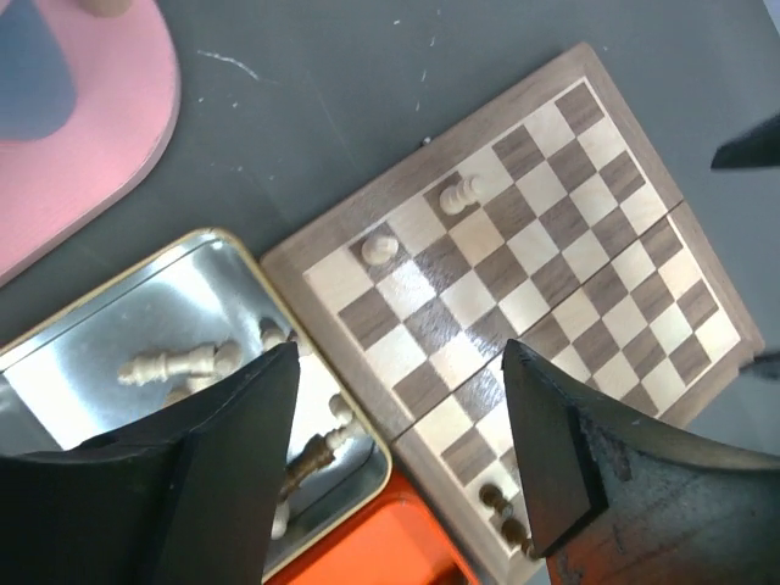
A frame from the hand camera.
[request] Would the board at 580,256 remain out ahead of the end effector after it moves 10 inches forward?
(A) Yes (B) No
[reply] B
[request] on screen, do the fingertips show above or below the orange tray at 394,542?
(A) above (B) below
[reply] A
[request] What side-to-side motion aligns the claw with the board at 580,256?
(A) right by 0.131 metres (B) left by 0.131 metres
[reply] A
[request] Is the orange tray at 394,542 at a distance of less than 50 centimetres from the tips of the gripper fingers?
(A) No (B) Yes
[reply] B
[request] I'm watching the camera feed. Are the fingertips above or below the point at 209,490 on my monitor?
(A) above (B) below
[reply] A
